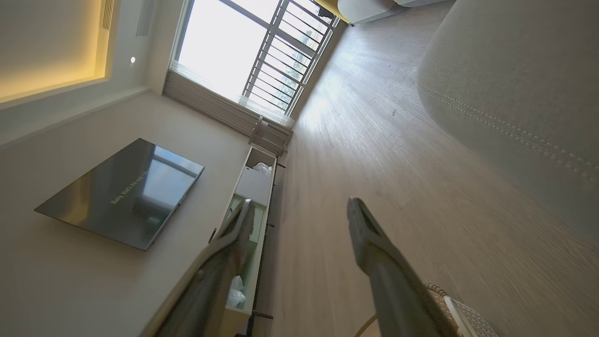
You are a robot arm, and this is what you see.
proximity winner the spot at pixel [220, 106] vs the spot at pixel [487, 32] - The spot at pixel [487, 32]
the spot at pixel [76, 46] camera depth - 2.00 metres
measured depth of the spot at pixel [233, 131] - 3.53 metres
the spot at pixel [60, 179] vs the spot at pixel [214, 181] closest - The spot at pixel [60, 179]
